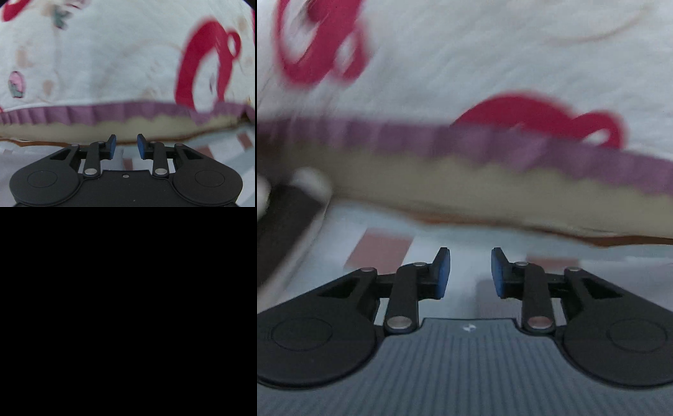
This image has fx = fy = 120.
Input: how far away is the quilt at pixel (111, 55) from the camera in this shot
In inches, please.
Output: 7.0 in.
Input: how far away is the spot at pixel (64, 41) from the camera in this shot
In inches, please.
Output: 6.1 in.
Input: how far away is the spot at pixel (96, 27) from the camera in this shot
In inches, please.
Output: 5.8 in.
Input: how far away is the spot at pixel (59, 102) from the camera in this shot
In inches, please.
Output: 8.9 in.
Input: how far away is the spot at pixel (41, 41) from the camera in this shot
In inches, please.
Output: 5.8 in.
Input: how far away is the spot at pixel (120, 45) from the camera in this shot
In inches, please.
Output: 6.6 in.
